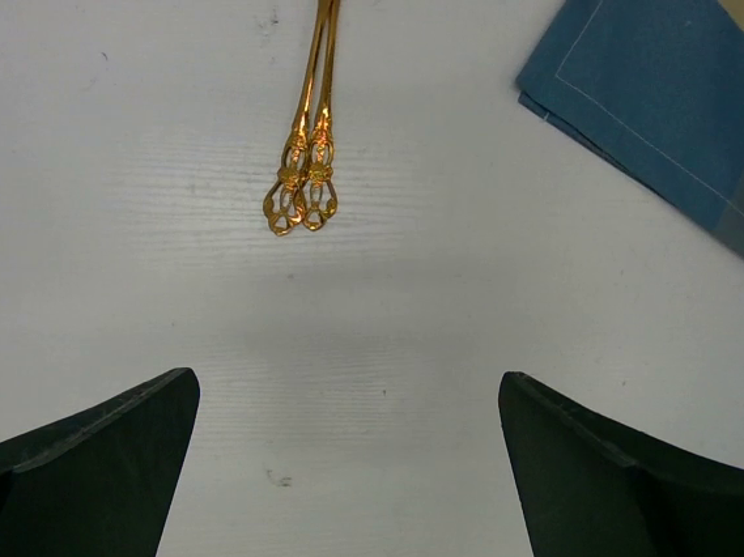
What lateral correction lines the TCP up with the matching gold metal fork at <307, 202>? Answer in cm. No need to be exact. Left: 3 centimeters
How much reach is still needed along the approach axis to get level with the matching gold metal fork at <307, 202>? Answer in cm. No need to be exact. 16 centimeters
